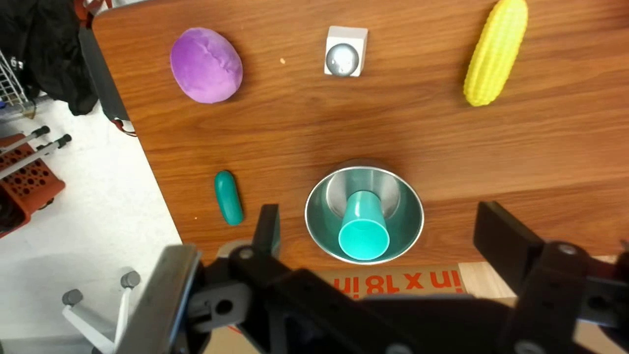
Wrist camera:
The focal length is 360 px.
I'm curious, is the cup wider than 10 centimetres? No
In camera-relative terms, what left/right, up/down and forward/back movement carries the pot @ (319, 225) to the position of the cup @ (364, 235)? (Unit: centimetres) Right: 4.4 centimetres, down: 0.4 centimetres, back: 4.3 centimetres
